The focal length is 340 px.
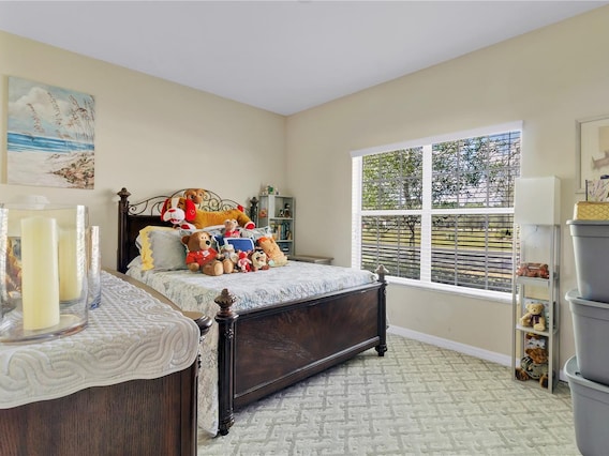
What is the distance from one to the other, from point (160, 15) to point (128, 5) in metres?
0.21

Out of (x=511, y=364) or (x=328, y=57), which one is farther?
(x=328, y=57)

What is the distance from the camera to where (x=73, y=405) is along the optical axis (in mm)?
539

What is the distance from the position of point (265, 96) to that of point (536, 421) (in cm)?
395

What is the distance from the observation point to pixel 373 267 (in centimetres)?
386

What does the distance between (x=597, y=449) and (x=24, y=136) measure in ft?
14.0

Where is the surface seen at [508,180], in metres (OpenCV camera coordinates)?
(1.78, -0.42, 2.86)

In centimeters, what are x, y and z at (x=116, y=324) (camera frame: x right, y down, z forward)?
(-35, 18, 64)

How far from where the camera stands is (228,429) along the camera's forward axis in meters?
1.91

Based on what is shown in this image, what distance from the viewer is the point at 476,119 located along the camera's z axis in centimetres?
295

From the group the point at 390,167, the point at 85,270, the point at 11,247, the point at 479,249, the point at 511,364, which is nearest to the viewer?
the point at 11,247

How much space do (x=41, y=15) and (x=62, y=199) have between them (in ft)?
4.66

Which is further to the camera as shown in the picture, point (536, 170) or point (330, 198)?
point (330, 198)

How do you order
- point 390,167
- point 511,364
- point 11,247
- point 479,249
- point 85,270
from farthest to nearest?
point 390,167 → point 479,249 → point 511,364 → point 85,270 → point 11,247

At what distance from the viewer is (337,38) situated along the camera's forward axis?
9.07 feet

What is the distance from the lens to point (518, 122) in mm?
2694

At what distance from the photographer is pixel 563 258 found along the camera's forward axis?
2.44 m

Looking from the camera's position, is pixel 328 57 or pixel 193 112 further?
pixel 193 112

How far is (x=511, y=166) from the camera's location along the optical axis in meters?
2.83

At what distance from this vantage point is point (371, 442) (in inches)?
70.7

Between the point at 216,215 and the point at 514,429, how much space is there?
3.04 metres

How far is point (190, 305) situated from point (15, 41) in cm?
268

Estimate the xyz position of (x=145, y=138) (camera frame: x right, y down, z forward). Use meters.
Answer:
(-1.62, -0.92, 3.51)
